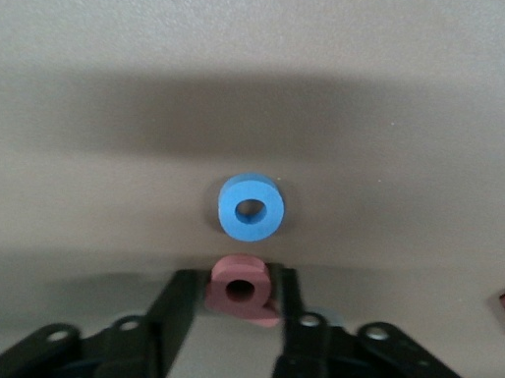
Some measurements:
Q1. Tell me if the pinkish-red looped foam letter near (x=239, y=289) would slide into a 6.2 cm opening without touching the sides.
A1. yes

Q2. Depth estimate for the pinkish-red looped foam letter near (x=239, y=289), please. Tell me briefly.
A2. Close to 15.7 cm.

